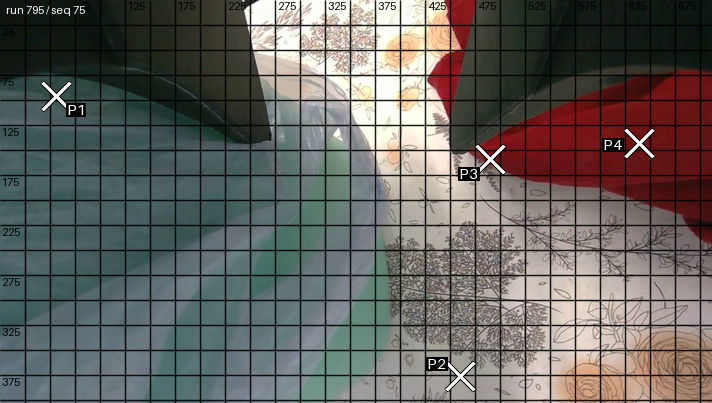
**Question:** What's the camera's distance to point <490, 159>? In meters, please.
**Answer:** 0.197

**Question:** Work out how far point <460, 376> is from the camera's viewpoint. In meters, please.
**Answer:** 0.233

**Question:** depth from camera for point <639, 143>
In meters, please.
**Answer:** 0.163

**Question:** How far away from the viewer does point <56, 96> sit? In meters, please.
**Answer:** 0.093

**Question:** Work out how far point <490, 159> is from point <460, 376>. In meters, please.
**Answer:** 0.138

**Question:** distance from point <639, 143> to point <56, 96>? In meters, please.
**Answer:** 0.216

